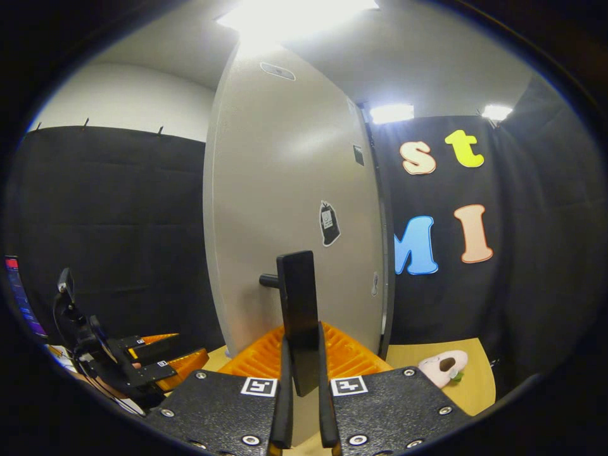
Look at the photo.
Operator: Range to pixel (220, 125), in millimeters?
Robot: about 120 mm
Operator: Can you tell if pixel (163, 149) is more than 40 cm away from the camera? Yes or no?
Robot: yes
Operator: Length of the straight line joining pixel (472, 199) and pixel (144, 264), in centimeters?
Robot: about 160.5 cm
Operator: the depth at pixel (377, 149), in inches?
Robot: about 14.8 in
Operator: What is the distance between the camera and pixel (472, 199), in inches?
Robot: about 25.7 in
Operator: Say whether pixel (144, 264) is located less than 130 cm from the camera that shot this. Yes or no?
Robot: yes
